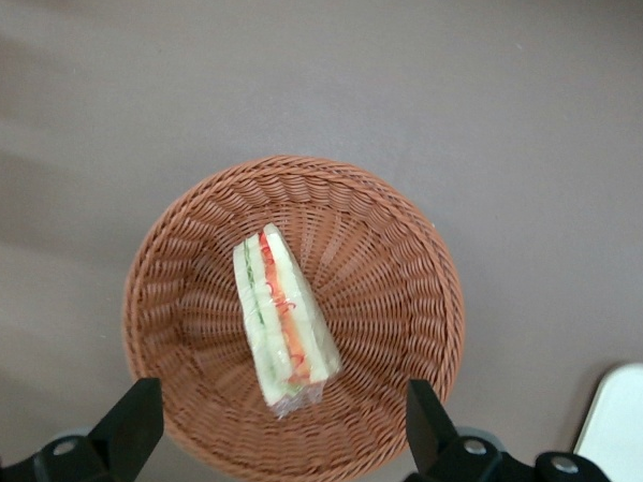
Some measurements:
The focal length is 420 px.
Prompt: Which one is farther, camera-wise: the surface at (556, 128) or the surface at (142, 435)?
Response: The surface at (556, 128).

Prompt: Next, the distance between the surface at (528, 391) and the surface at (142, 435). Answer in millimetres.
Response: 403 mm.

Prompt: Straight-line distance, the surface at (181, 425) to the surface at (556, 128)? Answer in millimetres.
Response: 442 mm.

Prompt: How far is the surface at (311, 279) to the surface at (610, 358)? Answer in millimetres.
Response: 312 mm.

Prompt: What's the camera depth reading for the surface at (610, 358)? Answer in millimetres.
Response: 415 mm.

